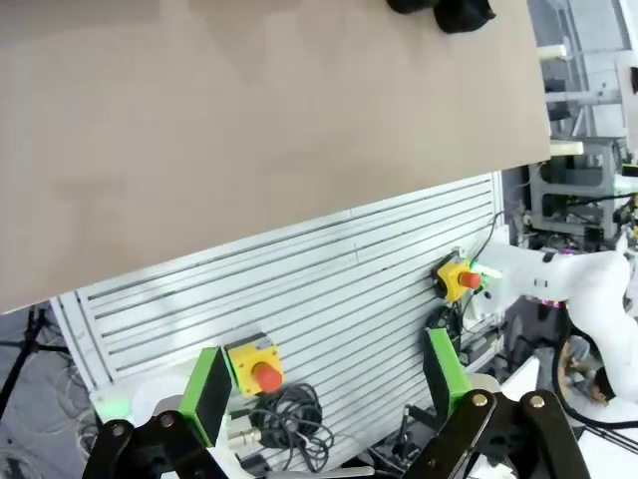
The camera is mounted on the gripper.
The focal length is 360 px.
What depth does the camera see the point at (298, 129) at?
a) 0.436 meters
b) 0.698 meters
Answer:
a
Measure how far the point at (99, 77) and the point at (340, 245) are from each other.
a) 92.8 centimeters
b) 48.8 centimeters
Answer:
b
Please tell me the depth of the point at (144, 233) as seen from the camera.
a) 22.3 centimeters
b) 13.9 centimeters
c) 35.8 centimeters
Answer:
c
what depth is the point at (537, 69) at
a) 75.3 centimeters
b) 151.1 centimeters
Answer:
a
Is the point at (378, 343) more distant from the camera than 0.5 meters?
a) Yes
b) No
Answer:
a
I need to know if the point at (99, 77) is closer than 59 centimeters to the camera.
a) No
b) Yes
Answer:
b
